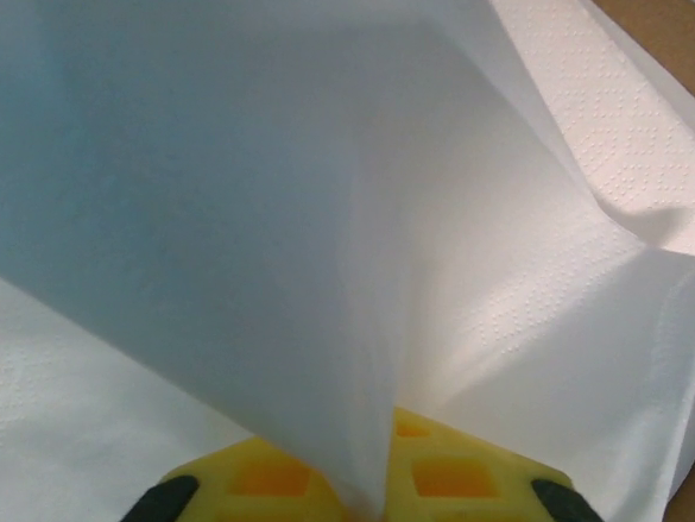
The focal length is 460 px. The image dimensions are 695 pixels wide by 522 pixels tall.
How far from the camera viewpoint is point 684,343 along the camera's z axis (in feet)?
0.362

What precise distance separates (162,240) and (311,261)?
33 mm

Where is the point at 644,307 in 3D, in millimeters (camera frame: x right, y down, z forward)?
(72, 11, 110)

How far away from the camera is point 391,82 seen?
0.320 feet

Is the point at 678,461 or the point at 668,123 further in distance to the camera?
the point at 678,461

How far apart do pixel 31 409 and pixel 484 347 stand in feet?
0.352

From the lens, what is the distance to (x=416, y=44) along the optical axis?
0.095 metres

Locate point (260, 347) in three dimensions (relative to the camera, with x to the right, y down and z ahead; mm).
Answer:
(-20, 20, 106)

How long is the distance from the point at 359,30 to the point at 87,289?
0.081 metres

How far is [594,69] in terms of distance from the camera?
0.095 meters

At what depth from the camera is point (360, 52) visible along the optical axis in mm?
96

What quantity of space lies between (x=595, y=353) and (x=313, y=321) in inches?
2.75

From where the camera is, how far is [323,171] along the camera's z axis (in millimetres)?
101

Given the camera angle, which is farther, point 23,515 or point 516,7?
point 23,515

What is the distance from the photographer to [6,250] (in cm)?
10.0

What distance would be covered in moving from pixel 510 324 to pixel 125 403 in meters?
0.093

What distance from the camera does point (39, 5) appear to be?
9.2 cm

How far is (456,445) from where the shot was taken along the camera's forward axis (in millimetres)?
72

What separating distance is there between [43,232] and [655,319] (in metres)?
0.143

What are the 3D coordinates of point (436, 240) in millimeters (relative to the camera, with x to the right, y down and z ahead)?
(20, -5, 106)
